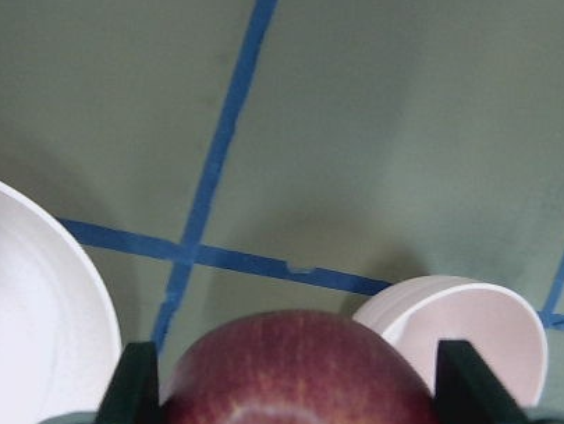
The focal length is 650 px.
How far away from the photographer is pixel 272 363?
14.1 cm

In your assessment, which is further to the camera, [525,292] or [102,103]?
[525,292]

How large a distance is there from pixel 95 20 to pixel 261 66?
0.077 m

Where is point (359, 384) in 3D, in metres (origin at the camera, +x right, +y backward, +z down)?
(0.016, -0.139, 0.037)

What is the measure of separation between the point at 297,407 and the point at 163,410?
33 millimetres

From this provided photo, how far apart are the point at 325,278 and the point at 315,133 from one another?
0.078 meters

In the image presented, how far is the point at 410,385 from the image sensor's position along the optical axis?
0.479 ft

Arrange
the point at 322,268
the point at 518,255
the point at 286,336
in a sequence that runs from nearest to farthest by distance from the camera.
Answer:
the point at 286,336 < the point at 322,268 < the point at 518,255

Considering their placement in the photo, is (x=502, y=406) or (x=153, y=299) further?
(x=153, y=299)

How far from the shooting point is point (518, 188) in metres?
0.384

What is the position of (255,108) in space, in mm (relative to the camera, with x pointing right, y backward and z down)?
(-13, -307, -49)

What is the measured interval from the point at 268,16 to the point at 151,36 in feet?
0.181

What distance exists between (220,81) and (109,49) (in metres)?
0.052

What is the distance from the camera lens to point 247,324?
158mm

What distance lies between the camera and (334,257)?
1.135ft

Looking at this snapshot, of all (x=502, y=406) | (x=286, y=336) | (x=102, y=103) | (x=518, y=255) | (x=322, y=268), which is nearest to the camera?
(x=502, y=406)

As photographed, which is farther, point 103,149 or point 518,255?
point 518,255

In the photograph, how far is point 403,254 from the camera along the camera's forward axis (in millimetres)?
363

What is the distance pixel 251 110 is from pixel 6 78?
10.8 centimetres

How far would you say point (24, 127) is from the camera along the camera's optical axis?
268 mm

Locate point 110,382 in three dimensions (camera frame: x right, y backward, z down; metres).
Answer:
(-0.035, -0.130, 0.035)

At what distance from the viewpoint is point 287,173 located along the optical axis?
1.058 ft

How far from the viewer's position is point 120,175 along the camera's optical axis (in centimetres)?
28.9
